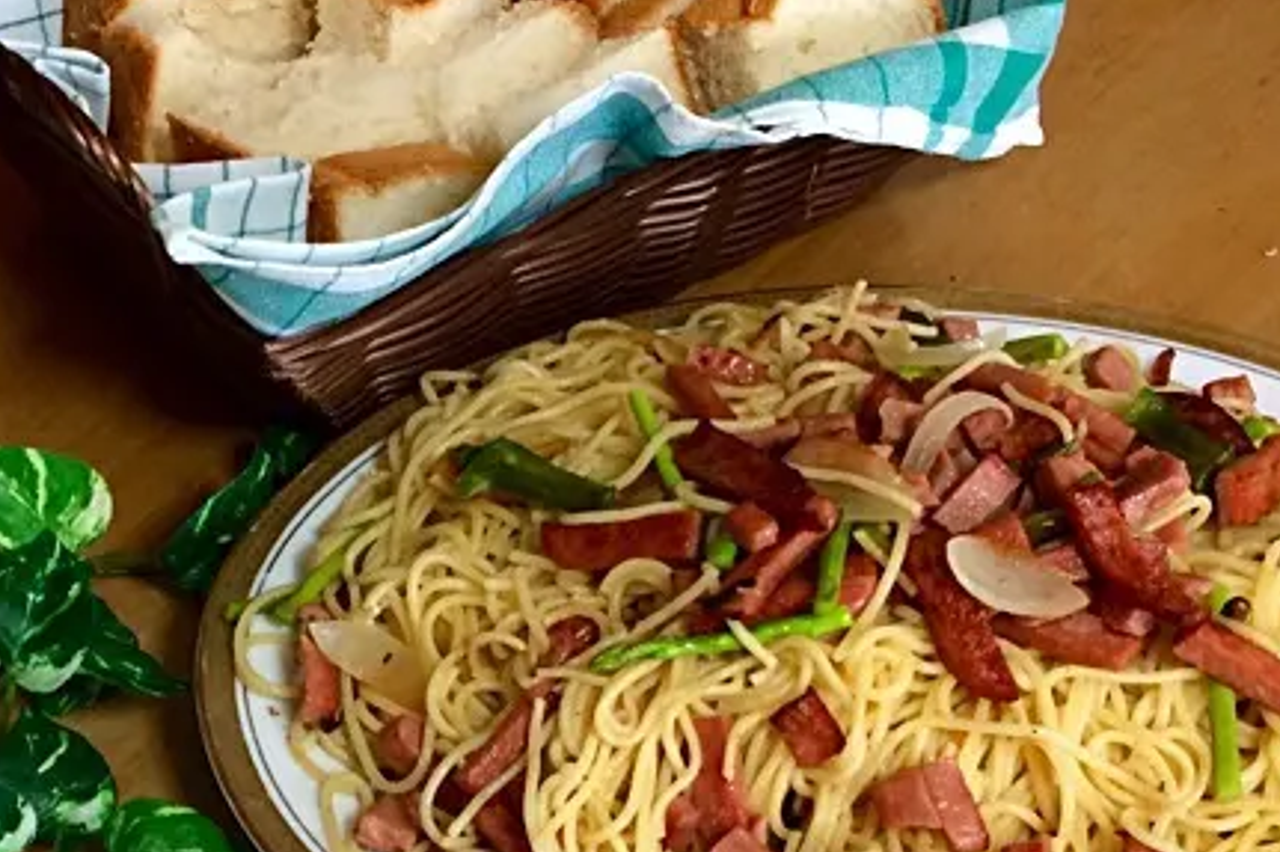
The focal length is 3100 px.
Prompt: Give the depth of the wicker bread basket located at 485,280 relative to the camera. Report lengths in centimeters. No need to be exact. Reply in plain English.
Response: The wicker bread basket located at 485,280 sits 79 cm from the camera.

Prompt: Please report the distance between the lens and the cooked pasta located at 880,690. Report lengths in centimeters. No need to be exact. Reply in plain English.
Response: The cooked pasta located at 880,690 has a depth from the camera of 74 cm.

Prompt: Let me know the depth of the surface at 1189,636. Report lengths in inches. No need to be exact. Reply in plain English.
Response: From where the picture was taken, the surface at 1189,636 is about 29 in away.

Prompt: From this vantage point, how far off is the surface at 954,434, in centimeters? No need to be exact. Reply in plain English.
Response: The surface at 954,434 appears at a camera distance of 76 cm.

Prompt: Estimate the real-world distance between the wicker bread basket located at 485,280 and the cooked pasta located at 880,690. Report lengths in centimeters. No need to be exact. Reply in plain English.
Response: The segment joining the wicker bread basket located at 485,280 and the cooked pasta located at 880,690 has a length of 15 cm.

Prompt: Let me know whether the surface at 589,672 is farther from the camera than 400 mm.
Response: yep

